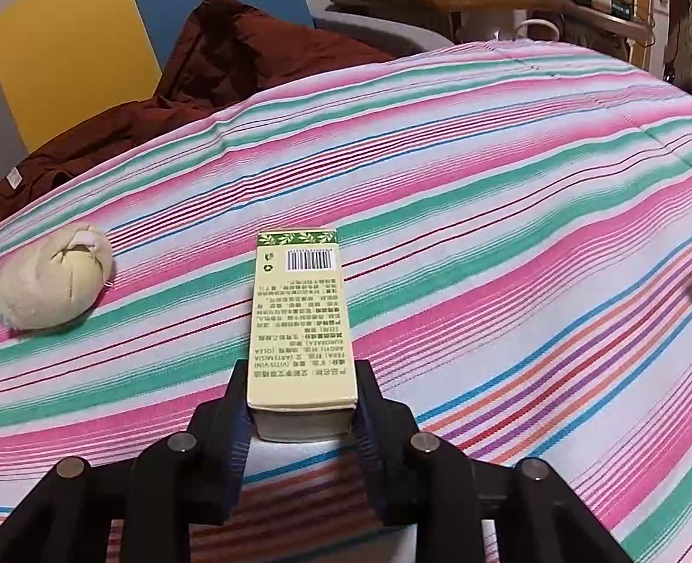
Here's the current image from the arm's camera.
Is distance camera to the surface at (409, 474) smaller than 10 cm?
yep
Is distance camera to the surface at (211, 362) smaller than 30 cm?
yep
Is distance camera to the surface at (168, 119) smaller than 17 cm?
nope
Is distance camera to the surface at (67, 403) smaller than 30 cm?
yep
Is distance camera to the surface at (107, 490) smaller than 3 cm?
nope
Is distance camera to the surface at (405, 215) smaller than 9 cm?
nope
